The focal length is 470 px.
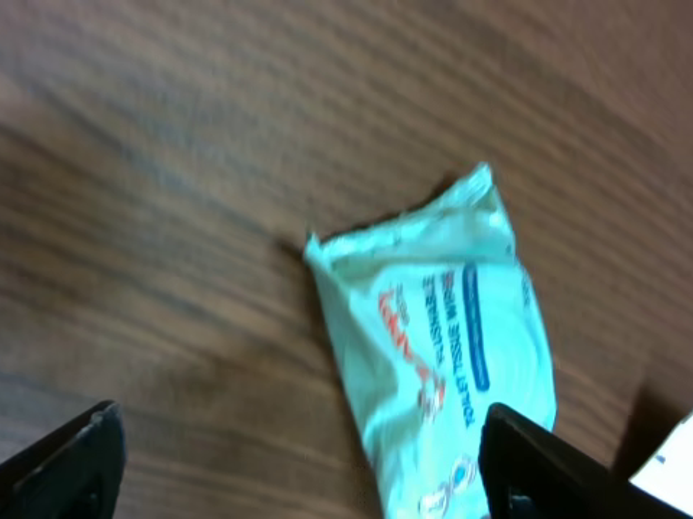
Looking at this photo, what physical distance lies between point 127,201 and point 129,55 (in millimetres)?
39

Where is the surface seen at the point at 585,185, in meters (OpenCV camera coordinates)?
(0.109, -0.034, 0.225)

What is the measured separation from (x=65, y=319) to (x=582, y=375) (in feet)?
0.746

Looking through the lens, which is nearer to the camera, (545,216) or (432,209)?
(432,209)

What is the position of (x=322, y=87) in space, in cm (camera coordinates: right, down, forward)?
(-0.8, -5.6, 15.2)

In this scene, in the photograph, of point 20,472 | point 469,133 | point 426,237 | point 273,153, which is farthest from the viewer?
point 469,133

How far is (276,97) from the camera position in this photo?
0.471ft

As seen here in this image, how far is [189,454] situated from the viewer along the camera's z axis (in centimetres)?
14.0

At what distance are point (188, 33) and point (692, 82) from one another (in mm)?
263

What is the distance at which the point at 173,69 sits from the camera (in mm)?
127

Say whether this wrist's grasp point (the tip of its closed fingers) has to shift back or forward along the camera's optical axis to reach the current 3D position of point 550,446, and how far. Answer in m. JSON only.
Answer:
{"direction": "back", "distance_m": 0.017}

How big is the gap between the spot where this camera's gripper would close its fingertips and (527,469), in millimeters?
42

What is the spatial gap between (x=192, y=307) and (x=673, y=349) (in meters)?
0.271

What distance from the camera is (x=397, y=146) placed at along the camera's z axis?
0.169m

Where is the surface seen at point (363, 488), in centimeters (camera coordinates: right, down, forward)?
(0.6, 8.6, 17.6)

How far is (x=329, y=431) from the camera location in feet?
0.545

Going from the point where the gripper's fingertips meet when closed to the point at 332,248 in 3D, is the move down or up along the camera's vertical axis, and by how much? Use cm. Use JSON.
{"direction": "up", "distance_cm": 3.8}

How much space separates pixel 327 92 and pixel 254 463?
0.124m

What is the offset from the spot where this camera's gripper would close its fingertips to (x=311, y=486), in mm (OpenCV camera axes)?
(-3, 46, 70)

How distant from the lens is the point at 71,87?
4.50 inches

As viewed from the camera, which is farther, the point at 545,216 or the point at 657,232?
the point at 657,232

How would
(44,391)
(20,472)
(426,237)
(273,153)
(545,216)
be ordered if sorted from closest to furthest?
(20,472)
(44,391)
(273,153)
(426,237)
(545,216)

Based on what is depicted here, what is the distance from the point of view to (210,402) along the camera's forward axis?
142mm

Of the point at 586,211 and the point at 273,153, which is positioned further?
the point at 586,211

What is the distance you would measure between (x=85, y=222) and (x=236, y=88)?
0.190 feet

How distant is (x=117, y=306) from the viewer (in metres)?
0.125

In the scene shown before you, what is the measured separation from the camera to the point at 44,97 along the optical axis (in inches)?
4.38
